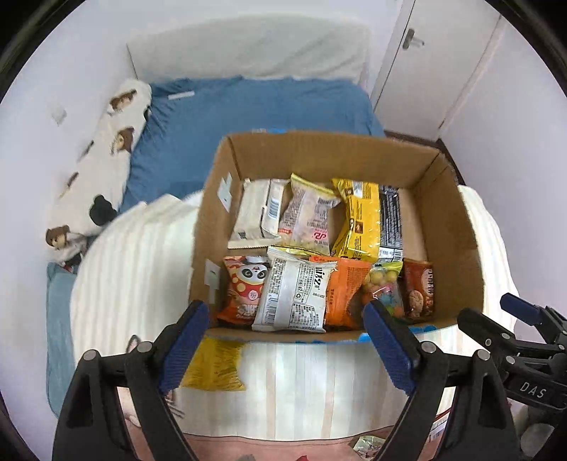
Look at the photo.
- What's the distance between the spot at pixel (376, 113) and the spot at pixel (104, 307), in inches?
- My estimate is 79.1 inches.
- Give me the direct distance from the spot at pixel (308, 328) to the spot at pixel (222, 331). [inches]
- That's roughly 3.7 inches.
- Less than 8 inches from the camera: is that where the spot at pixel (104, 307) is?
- no
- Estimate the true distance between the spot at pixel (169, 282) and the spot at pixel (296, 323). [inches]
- Estimated: 7.5 inches.
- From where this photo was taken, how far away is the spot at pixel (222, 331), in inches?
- Estimated at 8.5 inches.
